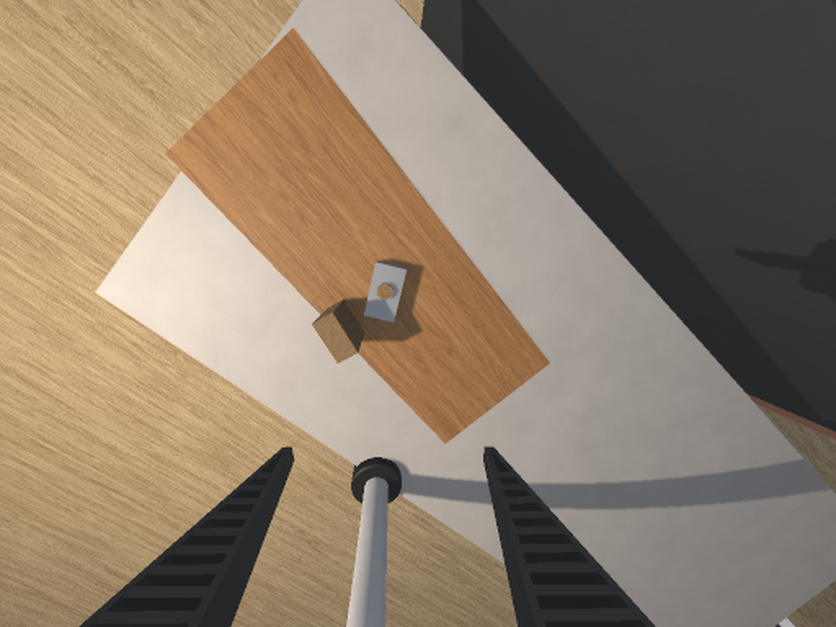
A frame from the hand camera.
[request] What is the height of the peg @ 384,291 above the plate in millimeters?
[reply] 8 mm
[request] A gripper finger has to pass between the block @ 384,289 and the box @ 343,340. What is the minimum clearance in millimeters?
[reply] 18 mm
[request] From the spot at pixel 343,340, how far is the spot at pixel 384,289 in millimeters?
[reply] 96 mm
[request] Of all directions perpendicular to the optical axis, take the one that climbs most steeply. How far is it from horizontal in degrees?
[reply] 14 deg
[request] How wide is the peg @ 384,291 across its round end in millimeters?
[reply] 23 mm
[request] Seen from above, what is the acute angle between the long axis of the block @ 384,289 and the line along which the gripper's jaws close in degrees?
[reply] 76 deg
